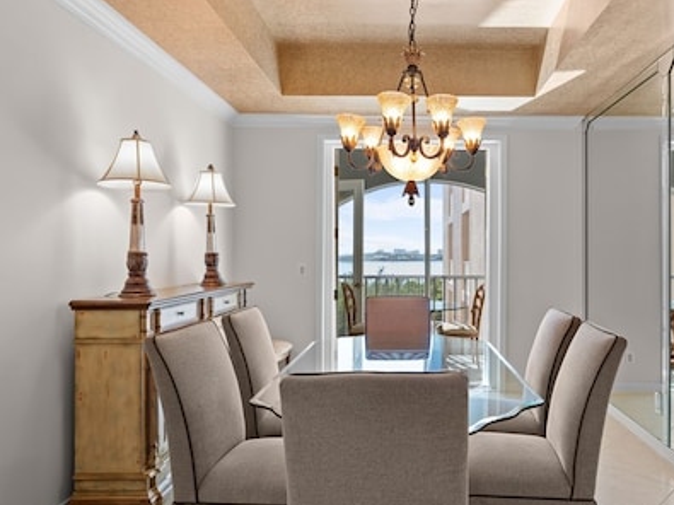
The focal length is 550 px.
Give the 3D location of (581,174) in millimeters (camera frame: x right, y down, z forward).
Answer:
(2280, -726, 4857)

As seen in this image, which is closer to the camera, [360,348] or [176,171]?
[360,348]

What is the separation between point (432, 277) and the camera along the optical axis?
5.68m

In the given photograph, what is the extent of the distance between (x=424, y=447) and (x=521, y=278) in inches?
152

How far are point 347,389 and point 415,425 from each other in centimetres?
20

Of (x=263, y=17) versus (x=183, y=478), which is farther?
(x=263, y=17)

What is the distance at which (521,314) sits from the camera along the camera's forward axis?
4.93 metres

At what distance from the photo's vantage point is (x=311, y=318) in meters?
5.15

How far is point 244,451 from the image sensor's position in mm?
2260

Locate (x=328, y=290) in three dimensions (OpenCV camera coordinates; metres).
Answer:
(-0.06, 0.36, 5.22)

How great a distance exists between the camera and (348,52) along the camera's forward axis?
4325 millimetres

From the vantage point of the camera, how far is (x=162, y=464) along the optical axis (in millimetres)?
2970

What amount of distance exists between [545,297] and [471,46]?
7.65 feet

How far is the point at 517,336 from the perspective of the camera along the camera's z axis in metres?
4.93

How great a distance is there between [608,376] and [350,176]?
4141 millimetres

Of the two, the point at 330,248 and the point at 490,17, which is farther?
the point at 330,248

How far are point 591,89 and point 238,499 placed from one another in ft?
12.2

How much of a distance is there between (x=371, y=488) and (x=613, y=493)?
6.83 feet

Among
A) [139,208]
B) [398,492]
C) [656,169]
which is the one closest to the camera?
[398,492]

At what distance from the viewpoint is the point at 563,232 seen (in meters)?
4.90

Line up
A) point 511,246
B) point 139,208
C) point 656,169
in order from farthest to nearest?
point 511,246, point 656,169, point 139,208

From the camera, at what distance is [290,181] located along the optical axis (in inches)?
205

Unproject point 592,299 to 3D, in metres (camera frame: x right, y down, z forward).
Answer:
(2.30, 0.42, 4.67)
